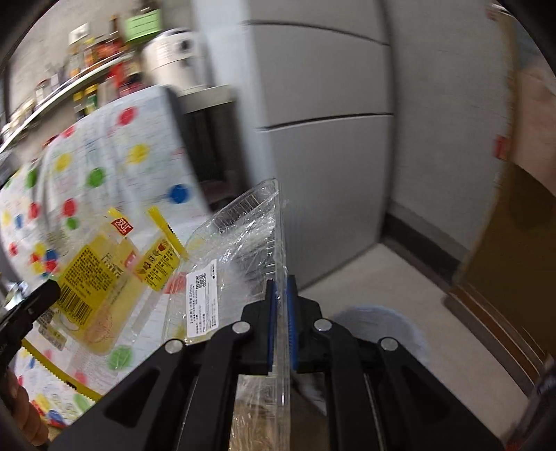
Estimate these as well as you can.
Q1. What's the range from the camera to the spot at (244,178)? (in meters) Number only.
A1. 0.681

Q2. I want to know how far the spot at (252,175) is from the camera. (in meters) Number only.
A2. 0.646

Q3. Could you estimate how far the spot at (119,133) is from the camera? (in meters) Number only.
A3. 0.341

